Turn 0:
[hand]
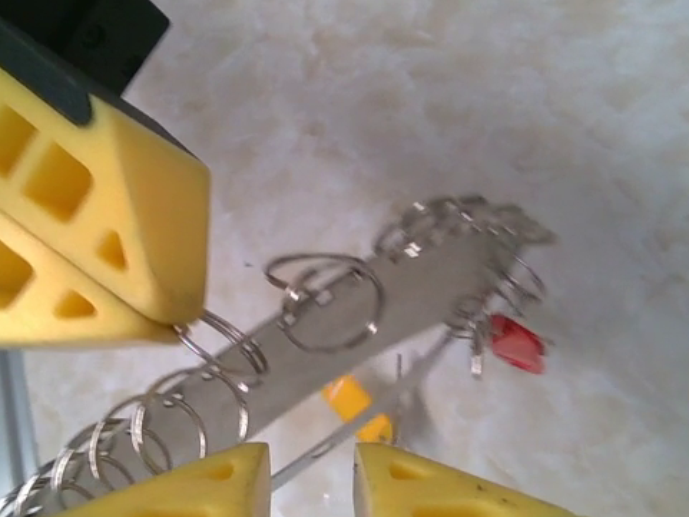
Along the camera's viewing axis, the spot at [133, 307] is 9.1 cm out.
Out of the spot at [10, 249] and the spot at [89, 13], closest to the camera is the spot at [10, 249].
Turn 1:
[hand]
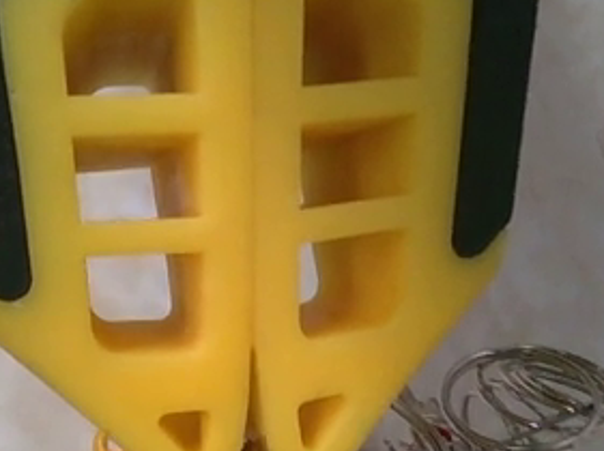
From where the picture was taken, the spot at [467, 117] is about 7.8 cm away.
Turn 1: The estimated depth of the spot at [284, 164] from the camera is 7.5 cm.
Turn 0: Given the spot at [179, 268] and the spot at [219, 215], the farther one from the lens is the spot at [219, 215].
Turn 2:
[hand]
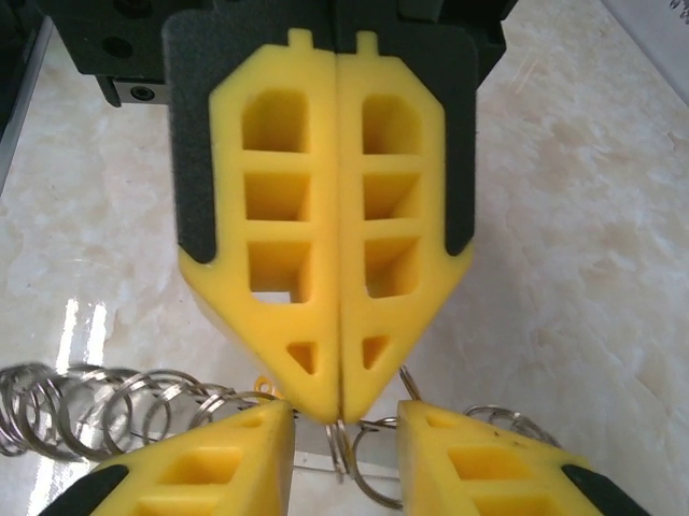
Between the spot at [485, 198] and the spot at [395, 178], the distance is 32.5 cm.
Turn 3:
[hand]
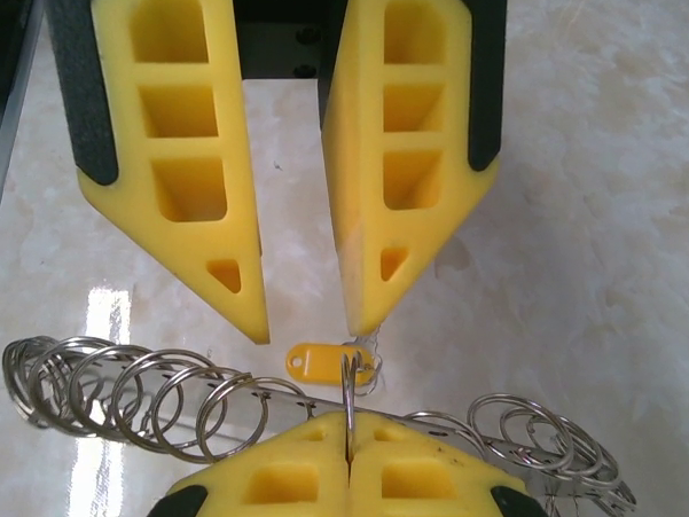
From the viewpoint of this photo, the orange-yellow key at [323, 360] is 24.4 cm away.
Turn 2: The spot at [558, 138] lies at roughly 43.8 cm from the camera.
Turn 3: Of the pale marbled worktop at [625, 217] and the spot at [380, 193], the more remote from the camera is the pale marbled worktop at [625, 217].
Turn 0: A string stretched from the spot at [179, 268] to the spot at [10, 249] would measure 3.0 cm.
